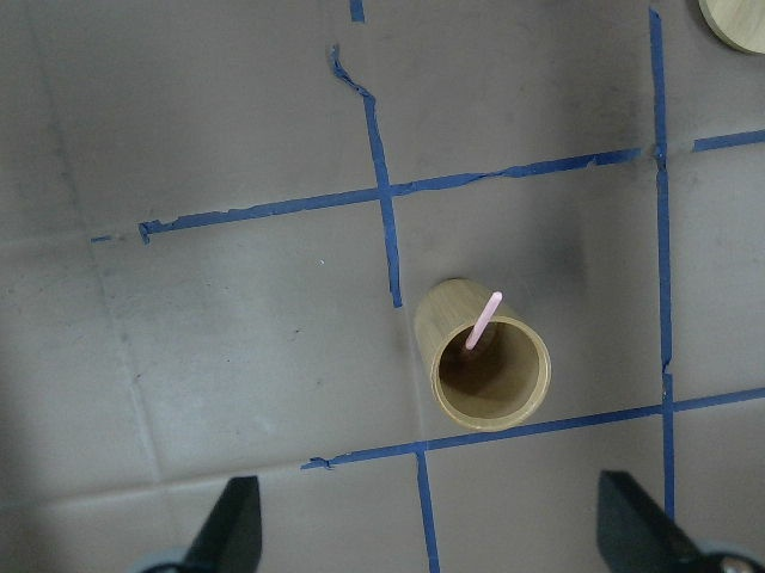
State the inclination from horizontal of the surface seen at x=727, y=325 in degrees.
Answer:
0 degrees
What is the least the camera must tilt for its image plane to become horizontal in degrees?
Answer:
14 degrees
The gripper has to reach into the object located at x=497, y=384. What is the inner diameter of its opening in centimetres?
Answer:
7.4 centimetres
